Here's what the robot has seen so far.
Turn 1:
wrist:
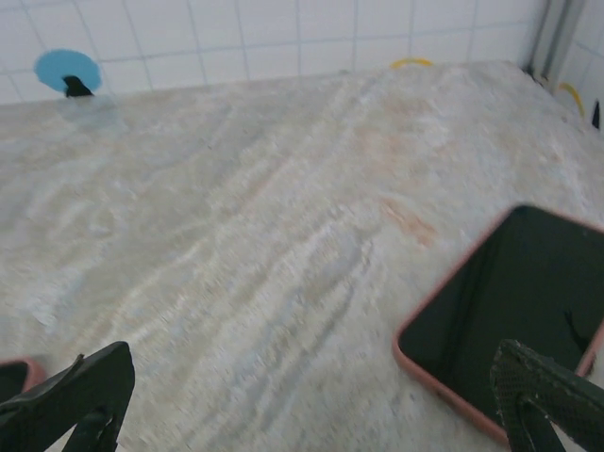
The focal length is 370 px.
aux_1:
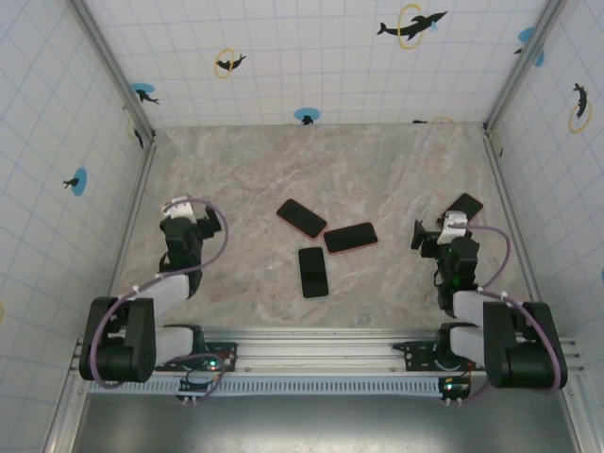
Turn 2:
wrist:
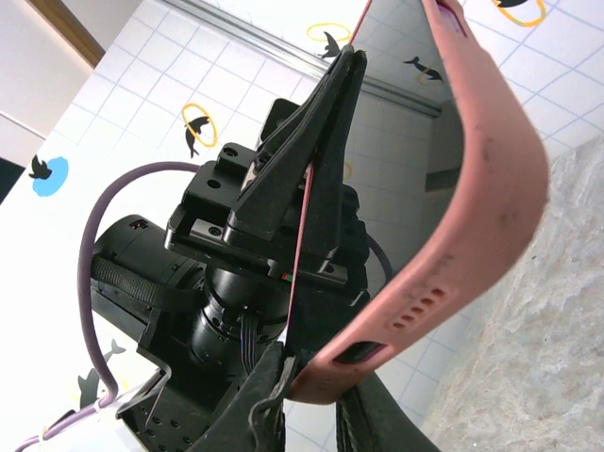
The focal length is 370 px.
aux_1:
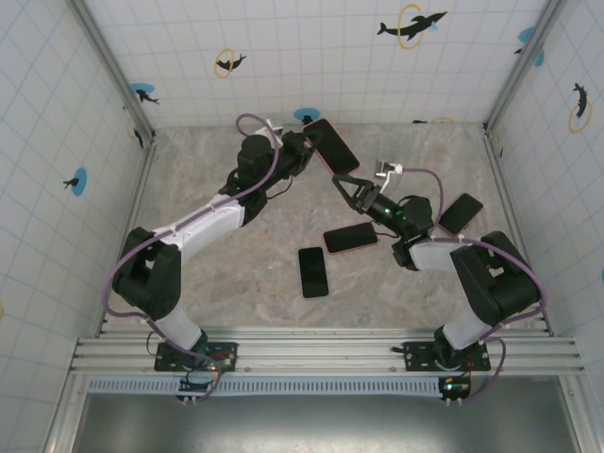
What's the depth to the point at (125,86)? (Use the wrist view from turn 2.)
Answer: 81.1 cm
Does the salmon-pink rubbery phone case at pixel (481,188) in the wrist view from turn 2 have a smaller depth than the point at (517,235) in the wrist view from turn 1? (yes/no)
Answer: yes
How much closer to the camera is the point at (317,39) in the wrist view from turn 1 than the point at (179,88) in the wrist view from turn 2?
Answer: 33.5 cm
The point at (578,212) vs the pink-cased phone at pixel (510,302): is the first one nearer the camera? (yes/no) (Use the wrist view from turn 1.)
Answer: no
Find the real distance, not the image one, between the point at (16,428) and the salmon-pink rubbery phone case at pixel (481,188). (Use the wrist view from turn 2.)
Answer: 96.8 cm
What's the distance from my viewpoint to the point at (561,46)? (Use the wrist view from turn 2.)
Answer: 49.0 cm
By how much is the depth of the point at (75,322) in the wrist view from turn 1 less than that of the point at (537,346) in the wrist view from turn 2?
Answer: 23.2 cm
